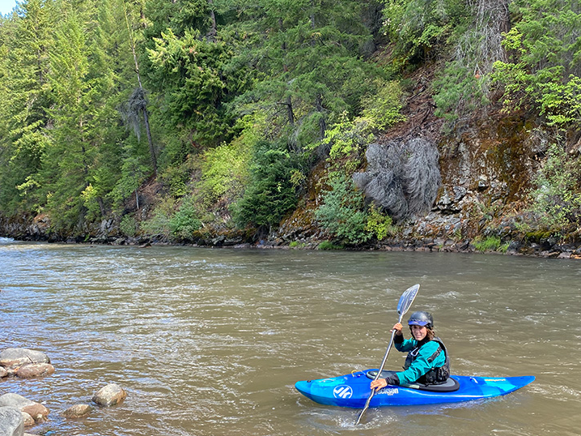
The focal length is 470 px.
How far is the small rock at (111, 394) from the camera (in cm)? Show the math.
Opposite edges: (92, 399), (125, 390)
True size ~ 34.1 cm
Size in the image = sqrt((125 - 92)**2 + (399 - 390)**2) = 34 px
Distance = focal length * true size / size in the image = 470 * 34.1 / 34 = 471.4 cm
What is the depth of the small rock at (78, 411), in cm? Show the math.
Opposite edges: (62, 412), (91, 409)
True size ~ 27.2 cm
Size in the image = sqrt((91 - 62)**2 + (412 - 409)**2) = 29 px
Distance = focal length * true size / size in the image = 470 * 27.2 / 29 = 440.8 cm
